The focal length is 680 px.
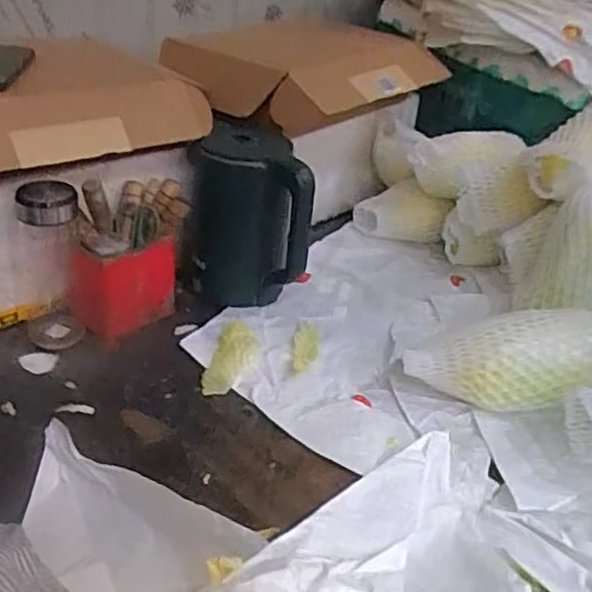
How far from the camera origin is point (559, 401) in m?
0.782

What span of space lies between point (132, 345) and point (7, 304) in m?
0.160

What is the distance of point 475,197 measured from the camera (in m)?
1.040

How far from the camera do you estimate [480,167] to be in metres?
1.021

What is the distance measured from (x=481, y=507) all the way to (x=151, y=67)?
732 millimetres

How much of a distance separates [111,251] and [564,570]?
576mm

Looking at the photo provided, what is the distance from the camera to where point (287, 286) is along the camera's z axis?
952 millimetres

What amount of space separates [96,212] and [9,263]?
120 millimetres

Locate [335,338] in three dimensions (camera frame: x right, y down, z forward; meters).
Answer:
(0.051, 0.057, 0.899)

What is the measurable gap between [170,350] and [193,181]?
229 millimetres

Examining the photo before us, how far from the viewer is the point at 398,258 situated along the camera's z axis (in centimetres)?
111.0

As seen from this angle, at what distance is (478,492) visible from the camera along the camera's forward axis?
2.221ft

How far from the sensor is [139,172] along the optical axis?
86.5 centimetres

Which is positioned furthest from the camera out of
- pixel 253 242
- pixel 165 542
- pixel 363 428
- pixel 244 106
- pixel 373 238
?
pixel 373 238

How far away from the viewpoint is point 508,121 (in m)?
1.238

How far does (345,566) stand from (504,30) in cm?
87.3

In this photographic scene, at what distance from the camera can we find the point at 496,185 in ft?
3.302

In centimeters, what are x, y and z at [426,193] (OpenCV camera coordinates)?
(20.7, -16.5, 110.1)

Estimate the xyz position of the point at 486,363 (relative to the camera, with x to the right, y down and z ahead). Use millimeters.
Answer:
(214, 76, 782)

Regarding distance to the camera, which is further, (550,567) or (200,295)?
(200,295)

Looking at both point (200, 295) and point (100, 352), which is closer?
point (100, 352)

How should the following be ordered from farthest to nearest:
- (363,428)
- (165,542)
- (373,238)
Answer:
(373,238), (363,428), (165,542)
